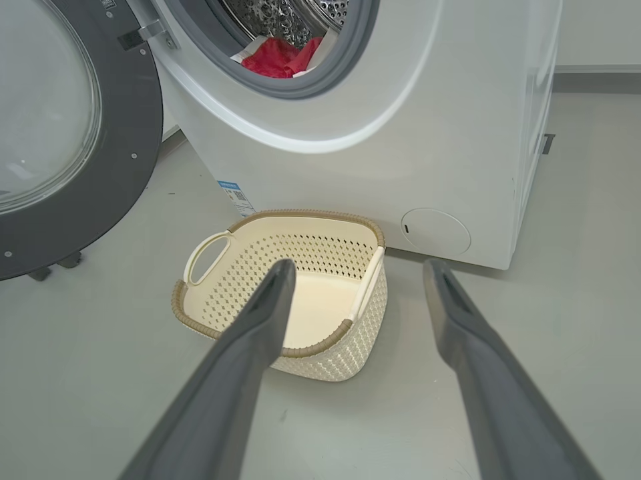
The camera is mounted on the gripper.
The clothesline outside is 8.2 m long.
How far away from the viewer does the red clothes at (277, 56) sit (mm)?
Roughly 473 millimeters
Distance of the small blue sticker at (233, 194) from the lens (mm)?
Roughly 693 millimeters
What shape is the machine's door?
The door is round.
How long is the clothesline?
8.2 m
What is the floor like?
The floor is smooth and grey.
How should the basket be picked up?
By its handles
